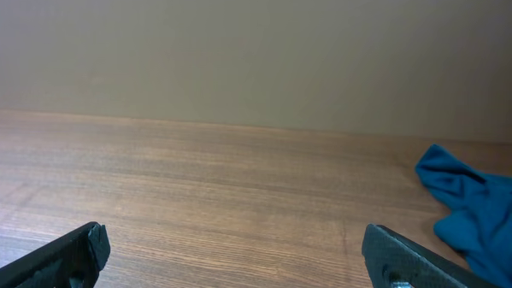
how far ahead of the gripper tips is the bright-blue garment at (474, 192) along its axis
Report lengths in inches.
About 9.1in.
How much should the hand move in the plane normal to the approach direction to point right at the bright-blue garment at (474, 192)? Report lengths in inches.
It's 12.5in to the right and 5.9in down.
